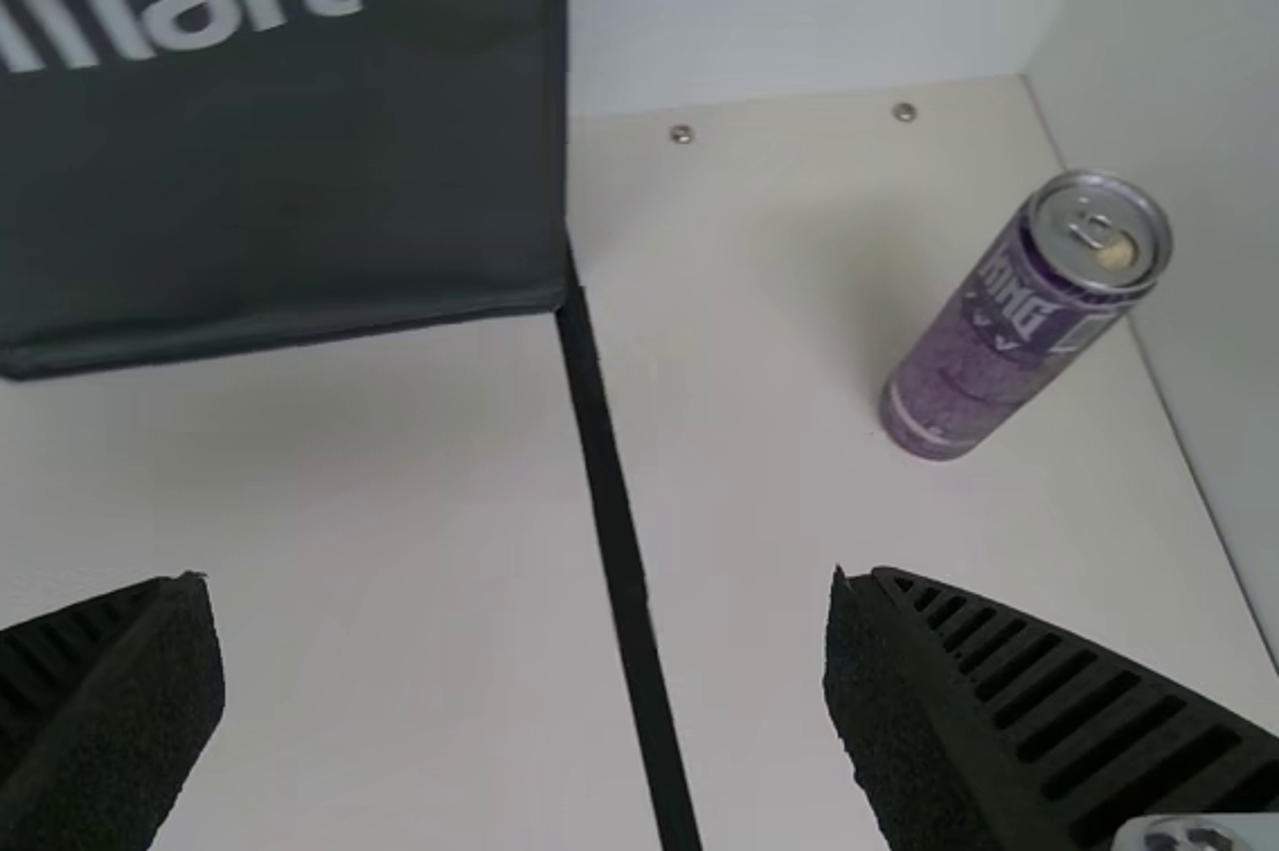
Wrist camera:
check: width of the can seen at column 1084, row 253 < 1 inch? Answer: No
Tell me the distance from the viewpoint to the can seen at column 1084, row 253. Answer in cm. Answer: 33
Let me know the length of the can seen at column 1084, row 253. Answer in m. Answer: 0.15
